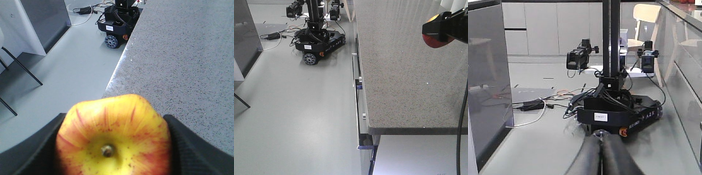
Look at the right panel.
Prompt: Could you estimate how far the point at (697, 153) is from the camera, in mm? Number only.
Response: 1664

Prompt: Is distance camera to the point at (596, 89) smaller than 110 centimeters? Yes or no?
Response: no

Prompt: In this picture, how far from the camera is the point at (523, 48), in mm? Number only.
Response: 4013

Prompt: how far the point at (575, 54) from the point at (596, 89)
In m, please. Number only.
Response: 0.291

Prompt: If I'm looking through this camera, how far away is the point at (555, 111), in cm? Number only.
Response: 256.8

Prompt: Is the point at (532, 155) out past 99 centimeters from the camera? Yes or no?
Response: yes

